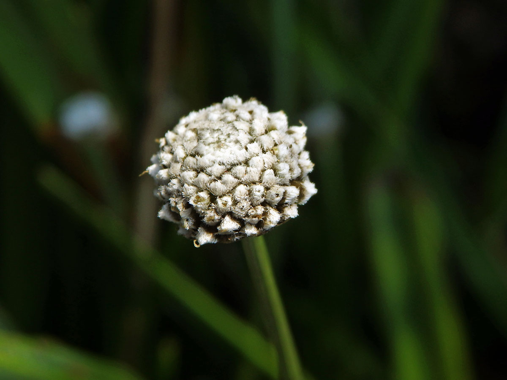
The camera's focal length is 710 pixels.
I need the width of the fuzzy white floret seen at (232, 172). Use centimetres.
approx. 1.2 cm
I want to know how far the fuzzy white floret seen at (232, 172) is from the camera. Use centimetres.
approx. 5.4 cm
